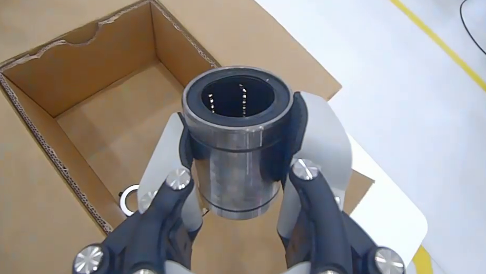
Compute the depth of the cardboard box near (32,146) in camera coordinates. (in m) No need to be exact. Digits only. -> 0.27
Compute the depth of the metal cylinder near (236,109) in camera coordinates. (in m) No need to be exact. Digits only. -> 0.13
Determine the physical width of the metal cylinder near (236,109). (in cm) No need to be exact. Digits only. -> 4
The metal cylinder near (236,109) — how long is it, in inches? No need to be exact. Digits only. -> 3
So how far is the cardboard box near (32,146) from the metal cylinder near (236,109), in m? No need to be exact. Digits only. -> 0.27
